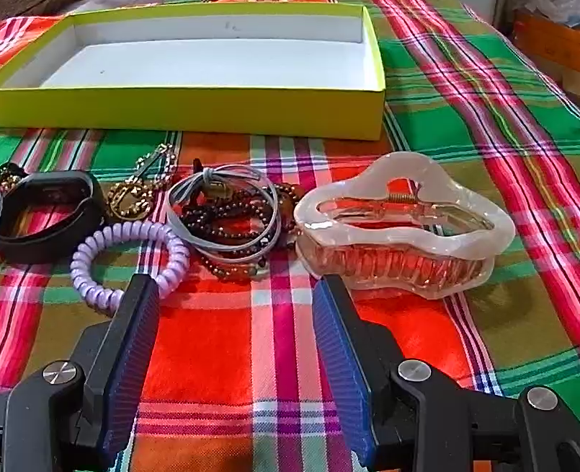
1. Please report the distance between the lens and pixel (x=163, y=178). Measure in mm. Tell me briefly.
In this image, the depth of pixel (x=163, y=178) is roughly 224 mm.
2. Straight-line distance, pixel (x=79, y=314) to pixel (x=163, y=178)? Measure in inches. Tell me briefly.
The 3D distance between pixel (x=79, y=314) and pixel (x=163, y=178) comes to 3.4 in.
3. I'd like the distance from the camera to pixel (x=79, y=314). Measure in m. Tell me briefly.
Pixel (x=79, y=314) is at a depth of 0.171 m.
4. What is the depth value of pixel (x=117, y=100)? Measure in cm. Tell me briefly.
The depth of pixel (x=117, y=100) is 24.3 cm.
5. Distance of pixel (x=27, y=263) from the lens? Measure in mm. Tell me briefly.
Relative to the camera, pixel (x=27, y=263) sits at a depth of 186 mm.
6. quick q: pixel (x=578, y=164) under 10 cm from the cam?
no
